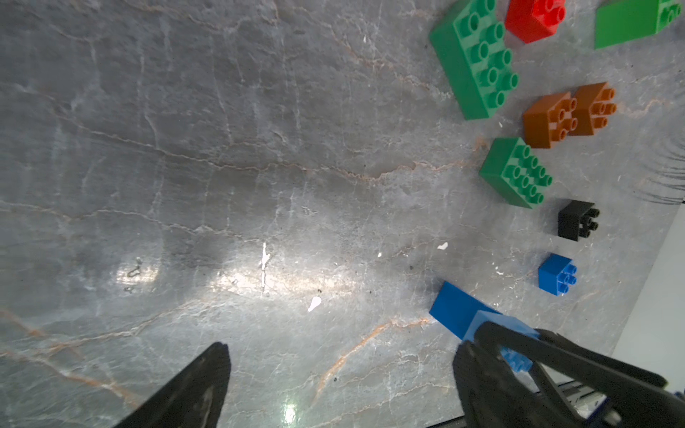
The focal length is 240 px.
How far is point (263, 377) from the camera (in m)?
0.16
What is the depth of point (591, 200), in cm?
30.3
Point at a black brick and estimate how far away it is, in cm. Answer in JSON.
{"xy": [576, 221], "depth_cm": 26.2}
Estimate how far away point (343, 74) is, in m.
0.13
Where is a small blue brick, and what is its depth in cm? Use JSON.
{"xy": [556, 274], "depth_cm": 27.0}
